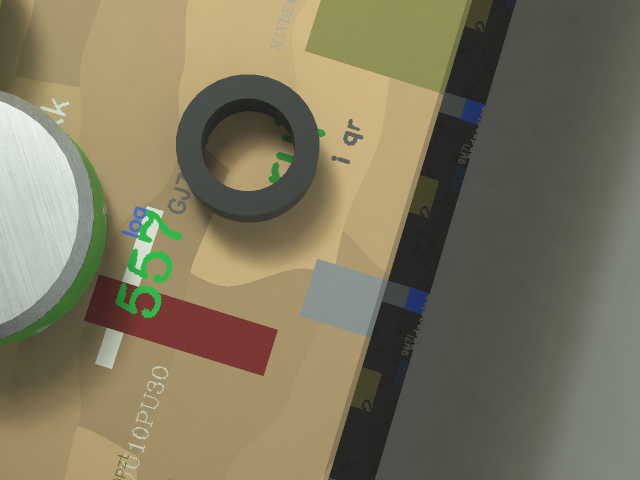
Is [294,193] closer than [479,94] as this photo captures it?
Yes

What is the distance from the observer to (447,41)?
1.259 ft

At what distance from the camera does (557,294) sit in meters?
0.64

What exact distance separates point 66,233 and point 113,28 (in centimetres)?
8.6

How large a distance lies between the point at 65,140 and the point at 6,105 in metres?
0.02

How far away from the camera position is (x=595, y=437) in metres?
0.48

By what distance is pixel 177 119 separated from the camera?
1.237ft

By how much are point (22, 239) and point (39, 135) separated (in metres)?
0.03

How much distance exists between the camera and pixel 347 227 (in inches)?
14.77

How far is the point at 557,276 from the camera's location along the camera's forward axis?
65.3 cm

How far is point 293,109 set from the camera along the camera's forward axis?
36.0cm

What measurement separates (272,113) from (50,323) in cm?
10.6

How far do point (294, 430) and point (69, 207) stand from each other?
10.9 cm

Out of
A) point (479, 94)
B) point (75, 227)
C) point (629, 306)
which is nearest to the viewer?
point (75, 227)

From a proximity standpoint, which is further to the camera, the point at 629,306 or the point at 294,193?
the point at 629,306

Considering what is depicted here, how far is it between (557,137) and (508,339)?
6.33 inches

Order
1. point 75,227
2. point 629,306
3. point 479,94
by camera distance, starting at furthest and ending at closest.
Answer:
point 479,94, point 629,306, point 75,227

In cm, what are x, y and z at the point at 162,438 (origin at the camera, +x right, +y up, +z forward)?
(-5.5, -6.9, 36.5)

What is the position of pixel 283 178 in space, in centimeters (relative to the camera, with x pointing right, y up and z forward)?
(-1.2, 2.1, 35.7)

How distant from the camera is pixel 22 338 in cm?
35.8

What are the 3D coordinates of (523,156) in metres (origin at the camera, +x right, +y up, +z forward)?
(0.176, 0.072, 0.911)

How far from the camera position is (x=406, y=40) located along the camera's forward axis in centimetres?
38.3
